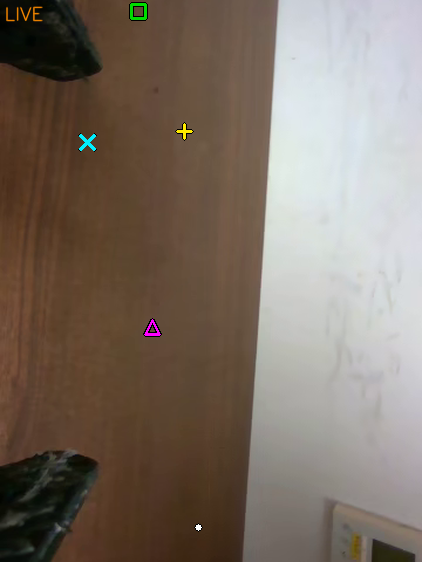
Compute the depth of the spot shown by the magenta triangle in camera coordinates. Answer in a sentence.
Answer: The range from the camera to the spot shown by the magenta triangle is 15.6 in.
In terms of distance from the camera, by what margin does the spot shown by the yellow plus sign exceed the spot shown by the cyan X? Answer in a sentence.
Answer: In this image, the spot shown by the yellow plus sign is behind the spot shown by the cyan X by roughly 4.5 in.
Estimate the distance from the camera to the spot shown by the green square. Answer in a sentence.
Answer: The z-distance from the camera to the spot shown by the green square is 13.4 in.
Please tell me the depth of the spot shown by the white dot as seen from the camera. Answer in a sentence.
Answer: The camera is separated from the spot shown by the white dot by 20.0 in.
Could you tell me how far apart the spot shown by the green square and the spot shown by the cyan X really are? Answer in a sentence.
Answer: As the crow flies, the spot shown by the green square to the spot shown by the cyan X is 5.8 in.
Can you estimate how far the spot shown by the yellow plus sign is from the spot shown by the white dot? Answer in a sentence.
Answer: The estimated distance from the spot shown by the yellow plus sign to the spot shown by the white dot is 19.6 in.
